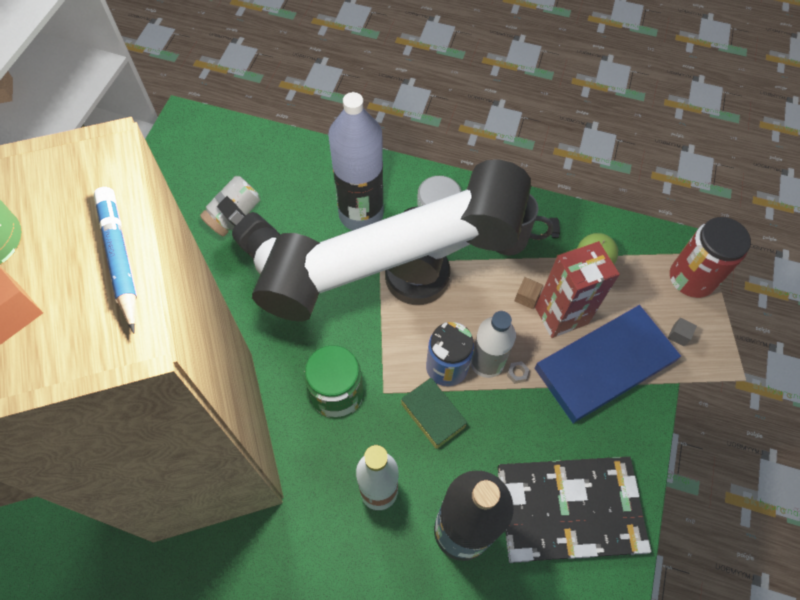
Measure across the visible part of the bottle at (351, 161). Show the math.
Actual size ≈ 8.4 cm
Edges: (332, 162), (382, 160)
Size in the image = √((382 - 332)² + (162 - 160)²) = 50 px
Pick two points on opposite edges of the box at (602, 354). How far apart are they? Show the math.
Actual size ≈ 11.4 cm
Edges: (590, 333), (625, 391)
Size in the image = √((625 - 590)² + (391 - 333)²) = 68 px
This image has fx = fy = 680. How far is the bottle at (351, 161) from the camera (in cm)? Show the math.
Depth = focal length × actual size / size in the image = 680 × 8.4 / 50 = 114.2 cm
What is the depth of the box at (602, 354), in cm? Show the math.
Depth = focal length × actual size / size in the image = 680 × 11.4 / 68 = 114.0 cm
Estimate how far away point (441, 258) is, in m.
1.14
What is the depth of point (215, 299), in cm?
89.6
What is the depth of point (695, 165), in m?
2.31
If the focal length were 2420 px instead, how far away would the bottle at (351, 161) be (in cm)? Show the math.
Depth = focal length × actual size / size in the image = 2420 × 8.4 / 50 = 406.6 cm
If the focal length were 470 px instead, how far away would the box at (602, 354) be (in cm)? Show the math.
Depth = focal length × actual size / size in the image = 470 × 11.4 / 68 = 78.8 cm
